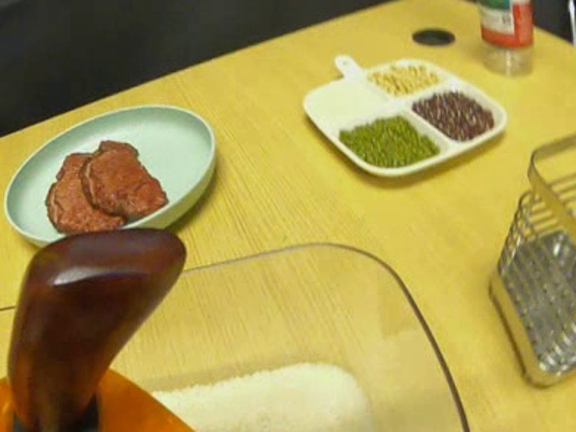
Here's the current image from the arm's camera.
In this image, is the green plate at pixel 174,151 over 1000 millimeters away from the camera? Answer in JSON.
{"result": false}
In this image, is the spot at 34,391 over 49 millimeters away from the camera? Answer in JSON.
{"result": true}
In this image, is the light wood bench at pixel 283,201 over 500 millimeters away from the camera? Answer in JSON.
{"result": false}
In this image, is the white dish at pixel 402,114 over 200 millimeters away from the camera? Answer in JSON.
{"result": true}
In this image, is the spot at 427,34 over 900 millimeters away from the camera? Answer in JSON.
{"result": false}
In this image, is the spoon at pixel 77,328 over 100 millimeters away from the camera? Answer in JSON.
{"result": false}
